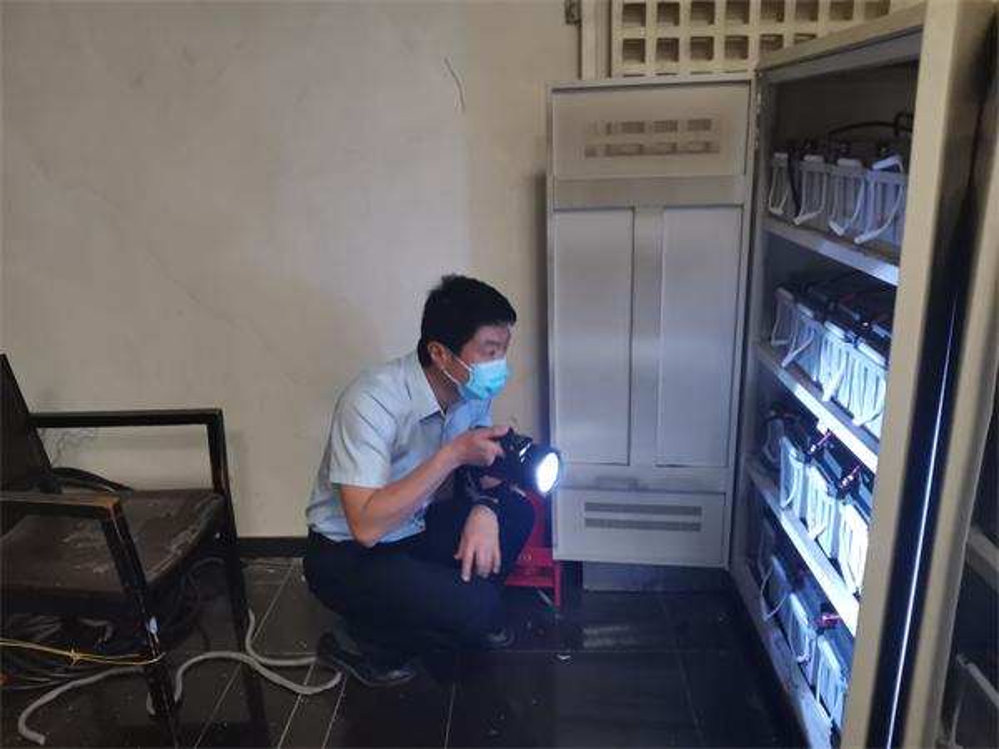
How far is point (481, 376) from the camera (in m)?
1.58
